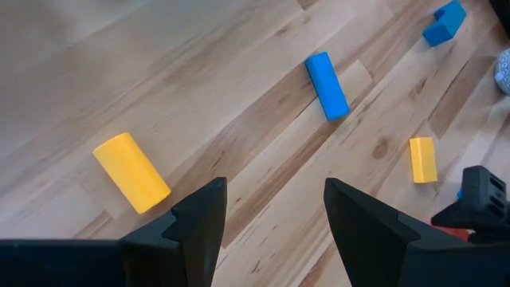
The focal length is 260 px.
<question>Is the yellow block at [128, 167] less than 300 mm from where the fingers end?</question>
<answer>Yep</answer>
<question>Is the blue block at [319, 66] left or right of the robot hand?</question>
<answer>right</answer>
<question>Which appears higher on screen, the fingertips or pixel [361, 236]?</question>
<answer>The fingertips</answer>
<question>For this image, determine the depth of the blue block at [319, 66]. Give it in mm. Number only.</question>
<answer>291</answer>
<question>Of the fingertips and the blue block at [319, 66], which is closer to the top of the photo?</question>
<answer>The blue block at [319, 66]</answer>
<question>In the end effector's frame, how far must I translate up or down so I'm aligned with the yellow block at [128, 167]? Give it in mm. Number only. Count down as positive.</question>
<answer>27</answer>
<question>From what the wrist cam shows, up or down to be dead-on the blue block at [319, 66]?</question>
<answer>up</answer>
